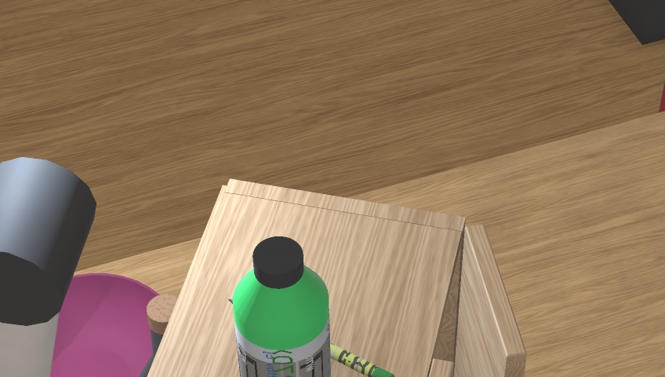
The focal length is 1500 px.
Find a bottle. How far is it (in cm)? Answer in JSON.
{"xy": [281, 315], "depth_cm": 89.5}
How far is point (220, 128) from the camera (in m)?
2.925
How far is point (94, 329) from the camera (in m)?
1.613
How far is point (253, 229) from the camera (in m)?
1.081
